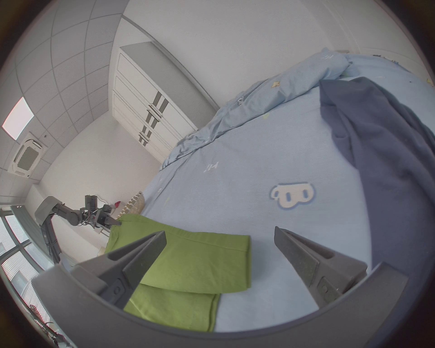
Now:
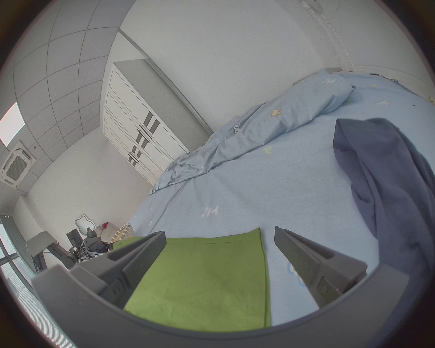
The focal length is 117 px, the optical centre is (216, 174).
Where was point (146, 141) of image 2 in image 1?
[156, 120]
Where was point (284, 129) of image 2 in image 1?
[283, 99]
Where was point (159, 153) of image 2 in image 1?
[169, 131]
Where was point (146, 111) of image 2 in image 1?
[155, 91]
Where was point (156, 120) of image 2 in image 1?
[165, 99]
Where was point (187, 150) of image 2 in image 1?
[196, 128]
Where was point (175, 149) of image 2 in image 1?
[185, 127]
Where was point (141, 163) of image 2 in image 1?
[151, 142]
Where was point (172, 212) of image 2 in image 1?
[179, 176]
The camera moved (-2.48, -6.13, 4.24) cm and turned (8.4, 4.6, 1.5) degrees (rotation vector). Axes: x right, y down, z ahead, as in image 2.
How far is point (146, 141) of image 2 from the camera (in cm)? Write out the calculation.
In image 1: (156, 120)
Lens distortion: too large to triangulate
Depth ≈ 141.0 cm
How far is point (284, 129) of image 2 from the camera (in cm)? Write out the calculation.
In image 1: (283, 99)
Lens distortion: too large to triangulate
Depth ≈ 30.7 cm
